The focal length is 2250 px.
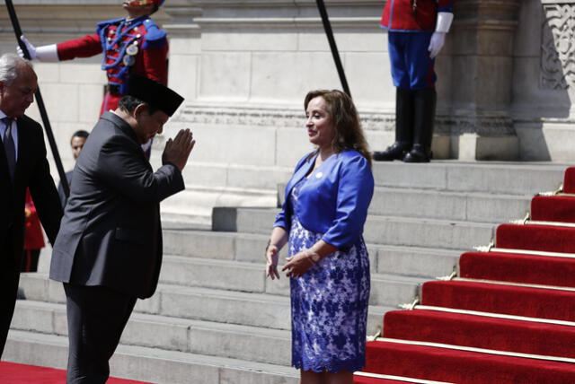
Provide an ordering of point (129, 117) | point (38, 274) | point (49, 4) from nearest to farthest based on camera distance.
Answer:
1. point (129, 117)
2. point (38, 274)
3. point (49, 4)

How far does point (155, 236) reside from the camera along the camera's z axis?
1012 centimetres

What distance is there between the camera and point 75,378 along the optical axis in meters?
10.0

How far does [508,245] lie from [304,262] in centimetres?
427

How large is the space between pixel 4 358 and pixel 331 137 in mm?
4839

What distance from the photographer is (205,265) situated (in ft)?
50.0

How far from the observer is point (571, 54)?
1761 cm

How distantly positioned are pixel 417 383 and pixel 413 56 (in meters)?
4.77

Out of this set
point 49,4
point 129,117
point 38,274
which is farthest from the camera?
point 49,4

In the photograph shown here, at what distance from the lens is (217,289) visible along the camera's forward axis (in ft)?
49.6

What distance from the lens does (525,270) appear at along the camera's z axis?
534 inches

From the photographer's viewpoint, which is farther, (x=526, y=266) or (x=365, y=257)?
(x=526, y=266)

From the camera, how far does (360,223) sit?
1019 cm

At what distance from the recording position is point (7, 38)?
24684 millimetres

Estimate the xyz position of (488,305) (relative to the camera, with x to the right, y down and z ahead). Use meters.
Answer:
(1.18, 0.67, 13.19)

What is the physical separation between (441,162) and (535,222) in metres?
2.13

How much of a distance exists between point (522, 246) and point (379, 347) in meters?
1.84

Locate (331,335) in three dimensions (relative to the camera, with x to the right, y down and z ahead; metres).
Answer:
(0.20, 0.66, 10.31)

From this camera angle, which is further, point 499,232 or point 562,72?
point 562,72

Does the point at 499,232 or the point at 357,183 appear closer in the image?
the point at 357,183

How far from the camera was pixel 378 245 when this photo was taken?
1502 cm

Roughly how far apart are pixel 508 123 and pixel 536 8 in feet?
3.10

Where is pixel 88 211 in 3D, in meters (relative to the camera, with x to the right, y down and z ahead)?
(-0.87, 0.08, 9.88)
